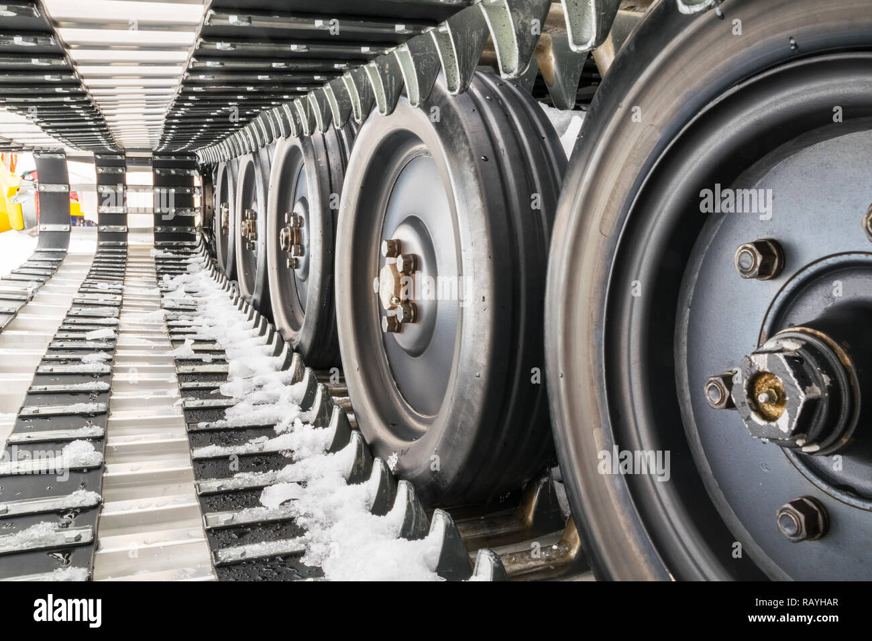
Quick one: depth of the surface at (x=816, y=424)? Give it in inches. Roughly 18.9 inches from the viewpoint.
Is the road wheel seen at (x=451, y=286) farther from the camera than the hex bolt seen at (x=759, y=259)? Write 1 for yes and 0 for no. 1
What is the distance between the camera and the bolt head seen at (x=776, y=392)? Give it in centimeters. Around 49.2 centimeters.
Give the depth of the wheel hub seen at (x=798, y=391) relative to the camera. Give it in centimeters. The camera is 47.8 centimeters from the wheel hub seen at (x=798, y=391).
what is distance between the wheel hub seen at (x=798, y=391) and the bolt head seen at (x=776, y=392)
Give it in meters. Straight line: 0.015 meters.
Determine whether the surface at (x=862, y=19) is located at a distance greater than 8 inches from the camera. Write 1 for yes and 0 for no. 1
